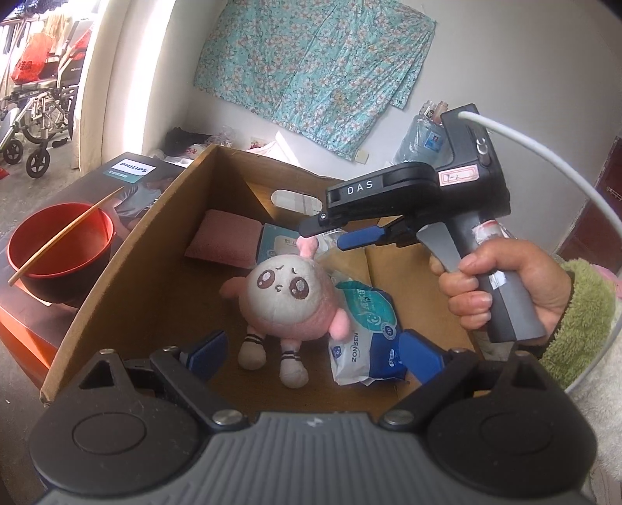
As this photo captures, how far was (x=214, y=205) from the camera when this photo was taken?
41.8 cm

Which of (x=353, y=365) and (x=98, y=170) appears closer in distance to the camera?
(x=353, y=365)

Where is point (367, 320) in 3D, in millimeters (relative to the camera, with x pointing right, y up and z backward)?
(56, -59, -298)

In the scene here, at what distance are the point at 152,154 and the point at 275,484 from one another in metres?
1.750

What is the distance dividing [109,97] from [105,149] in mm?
313

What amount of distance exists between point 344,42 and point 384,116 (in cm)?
57.2

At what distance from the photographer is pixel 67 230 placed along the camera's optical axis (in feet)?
0.823

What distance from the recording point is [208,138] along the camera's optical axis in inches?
65.52

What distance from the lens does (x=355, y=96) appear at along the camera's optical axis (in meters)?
1.647

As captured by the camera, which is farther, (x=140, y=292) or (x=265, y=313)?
(x=265, y=313)

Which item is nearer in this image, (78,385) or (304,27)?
(78,385)

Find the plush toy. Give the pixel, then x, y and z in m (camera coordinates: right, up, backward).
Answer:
(288, 299), at (-0.024, -0.032, -0.264)

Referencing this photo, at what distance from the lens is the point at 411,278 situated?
1.076 ft

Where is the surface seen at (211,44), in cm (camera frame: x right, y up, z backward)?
(-66.4, 141.4, -138.3)

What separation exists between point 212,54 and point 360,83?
982 mm

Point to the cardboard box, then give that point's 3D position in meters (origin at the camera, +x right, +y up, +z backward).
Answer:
[128, 272], at (-0.129, -0.006, -0.173)

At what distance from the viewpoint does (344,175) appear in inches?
78.14

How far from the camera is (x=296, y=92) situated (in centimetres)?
163.0

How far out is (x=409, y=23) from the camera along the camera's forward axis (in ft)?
4.300
